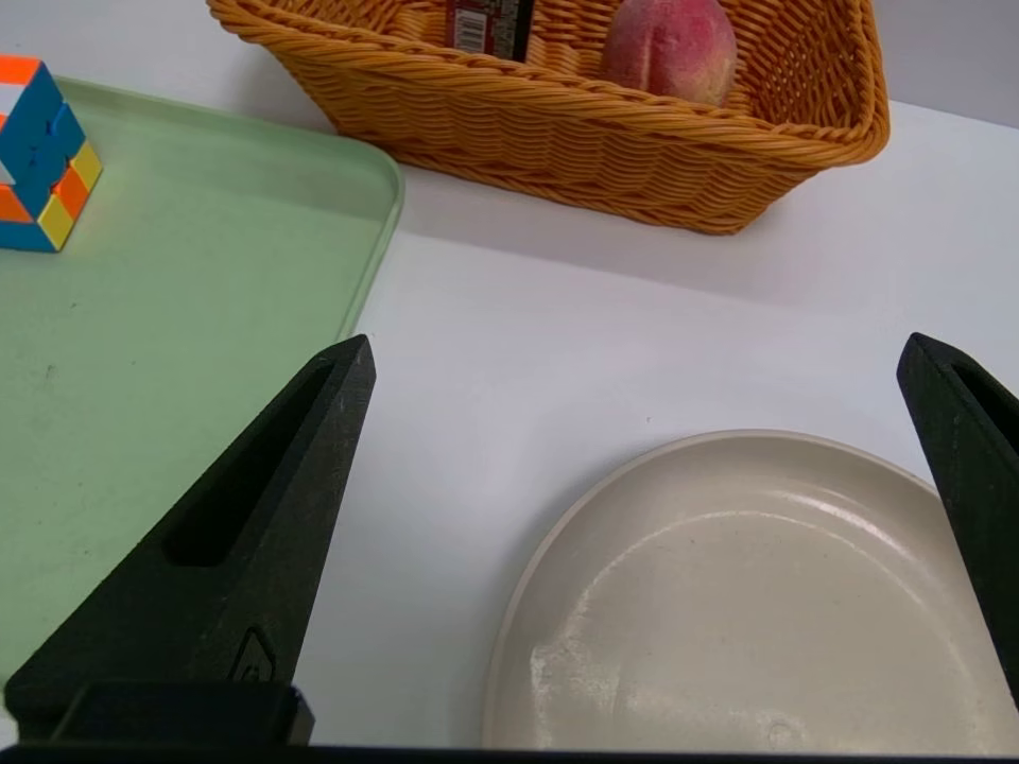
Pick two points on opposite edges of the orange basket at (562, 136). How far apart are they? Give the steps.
Physical span ~ 26.4 cm
Opposite edges: (328, 116), (887, 116)
Span in pixels = 887 - 328 = 559 px
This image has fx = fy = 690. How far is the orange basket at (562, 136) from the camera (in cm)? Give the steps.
Distance = focal length * physical span / span in pixels = 690 * 26.4 / 559 = 32.6 cm
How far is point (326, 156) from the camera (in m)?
0.356
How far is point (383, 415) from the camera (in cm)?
28.5
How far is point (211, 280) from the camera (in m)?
0.307
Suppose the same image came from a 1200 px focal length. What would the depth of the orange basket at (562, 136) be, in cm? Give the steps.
Distance = focal length * physical span / span in pixels = 1200 * 26.4 / 559 = 56.7 cm
